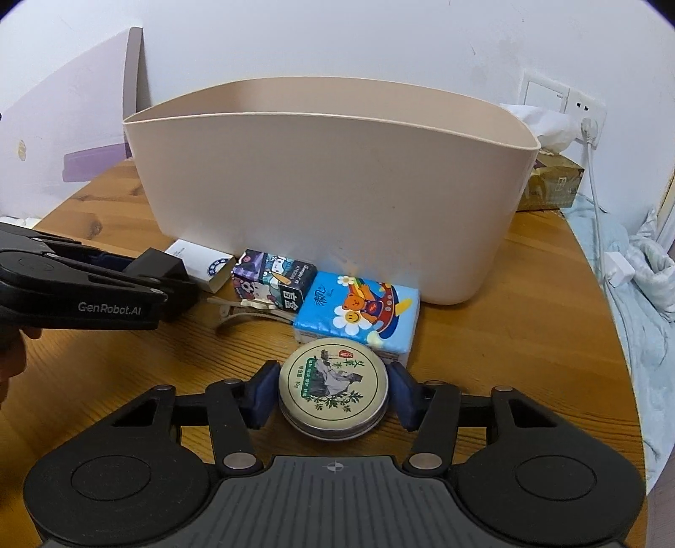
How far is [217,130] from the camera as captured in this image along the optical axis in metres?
0.14

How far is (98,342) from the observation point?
175 mm

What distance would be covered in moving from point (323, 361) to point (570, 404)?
160 millimetres

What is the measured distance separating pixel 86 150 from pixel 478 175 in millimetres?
912

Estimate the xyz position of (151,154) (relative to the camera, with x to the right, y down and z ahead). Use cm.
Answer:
(-12.7, -9.8, 17.4)

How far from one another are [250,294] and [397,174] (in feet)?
0.39

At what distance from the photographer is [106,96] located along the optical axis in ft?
1.56

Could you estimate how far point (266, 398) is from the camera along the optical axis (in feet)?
0.36

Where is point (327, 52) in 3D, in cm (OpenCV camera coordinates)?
(-1.5, -42.6, 42.6)

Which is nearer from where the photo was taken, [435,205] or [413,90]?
[435,205]

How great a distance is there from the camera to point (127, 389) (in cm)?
15.3

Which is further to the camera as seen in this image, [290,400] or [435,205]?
[435,205]

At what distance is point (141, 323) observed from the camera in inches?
4.96

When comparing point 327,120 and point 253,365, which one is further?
point 253,365

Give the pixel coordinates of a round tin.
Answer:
(333,388)

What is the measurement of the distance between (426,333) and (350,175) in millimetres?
106

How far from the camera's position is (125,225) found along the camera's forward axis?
0.929 feet

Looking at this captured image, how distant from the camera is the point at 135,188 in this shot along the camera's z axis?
0.35 m
